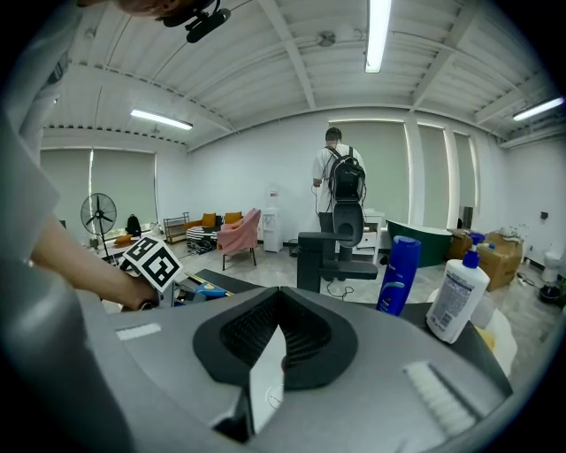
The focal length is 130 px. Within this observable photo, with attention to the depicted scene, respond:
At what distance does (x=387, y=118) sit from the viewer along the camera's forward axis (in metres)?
1.686

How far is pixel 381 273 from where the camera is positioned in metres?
1.475

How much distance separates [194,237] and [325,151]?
317.5 cm

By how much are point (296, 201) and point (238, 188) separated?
139.5 cm

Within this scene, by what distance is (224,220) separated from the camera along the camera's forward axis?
3120 mm

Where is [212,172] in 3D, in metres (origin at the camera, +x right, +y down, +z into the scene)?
(-1.752, -1.310, 3.160)

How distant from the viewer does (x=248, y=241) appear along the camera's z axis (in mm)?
1969

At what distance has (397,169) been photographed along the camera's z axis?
1.870 meters

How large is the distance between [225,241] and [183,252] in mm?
1396

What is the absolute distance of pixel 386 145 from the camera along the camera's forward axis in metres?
1.852

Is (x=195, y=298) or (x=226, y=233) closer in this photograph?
(x=195, y=298)

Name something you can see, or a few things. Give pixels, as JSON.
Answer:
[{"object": "thin white sheet", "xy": [266, 384]}]

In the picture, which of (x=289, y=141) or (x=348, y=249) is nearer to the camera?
(x=348, y=249)

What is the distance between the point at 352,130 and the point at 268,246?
270.1cm

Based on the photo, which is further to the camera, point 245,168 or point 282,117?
point 245,168

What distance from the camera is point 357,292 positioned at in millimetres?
1230

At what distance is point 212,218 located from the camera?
126.03 inches

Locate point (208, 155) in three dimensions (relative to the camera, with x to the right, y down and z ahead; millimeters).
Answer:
(-1933, -1810, 3145)
